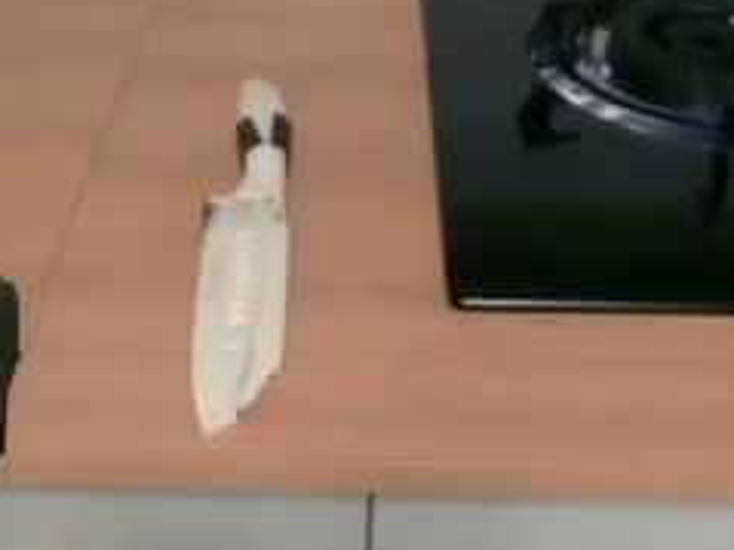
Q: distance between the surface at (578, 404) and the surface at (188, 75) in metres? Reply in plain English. Measured in 3D, the distance from the surface at (578, 404) to the surface at (188, 75) is 0.334 m.
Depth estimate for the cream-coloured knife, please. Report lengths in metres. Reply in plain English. Measured from the camera, the cream-coloured knife is 0.467 m away.
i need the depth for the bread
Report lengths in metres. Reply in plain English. I don't see the bread anywhere in the frame.
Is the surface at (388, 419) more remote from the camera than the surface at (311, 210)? no
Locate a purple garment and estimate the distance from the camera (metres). I can't tell, because I don't see any purple garment.
